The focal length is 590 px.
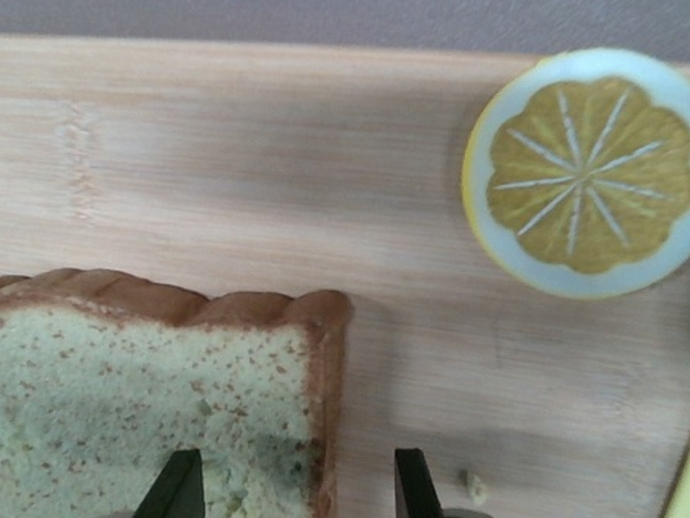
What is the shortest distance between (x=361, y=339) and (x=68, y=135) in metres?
0.10

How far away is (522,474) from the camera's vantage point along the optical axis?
0.17 meters

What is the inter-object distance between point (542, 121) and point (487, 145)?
13 mm

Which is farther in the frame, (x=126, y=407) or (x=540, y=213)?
(x=126, y=407)

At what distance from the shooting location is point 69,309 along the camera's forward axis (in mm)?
168

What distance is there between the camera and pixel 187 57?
15.4cm

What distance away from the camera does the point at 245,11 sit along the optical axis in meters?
0.16

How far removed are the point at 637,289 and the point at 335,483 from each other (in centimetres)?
10.4

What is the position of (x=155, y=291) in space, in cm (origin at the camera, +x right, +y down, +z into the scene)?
(-5.6, 0.9, 17.4)

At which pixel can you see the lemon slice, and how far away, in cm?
[594,170], 13.8 cm

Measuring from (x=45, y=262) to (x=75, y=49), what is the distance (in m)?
0.07

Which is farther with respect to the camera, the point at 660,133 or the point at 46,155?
the point at 46,155

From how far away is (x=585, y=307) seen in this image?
15.1cm

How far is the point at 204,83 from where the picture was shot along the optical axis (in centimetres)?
15.5

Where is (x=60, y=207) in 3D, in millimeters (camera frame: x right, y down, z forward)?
(-86, -16, 177)

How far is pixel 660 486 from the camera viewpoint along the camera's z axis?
0.16 meters

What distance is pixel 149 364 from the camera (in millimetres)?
168
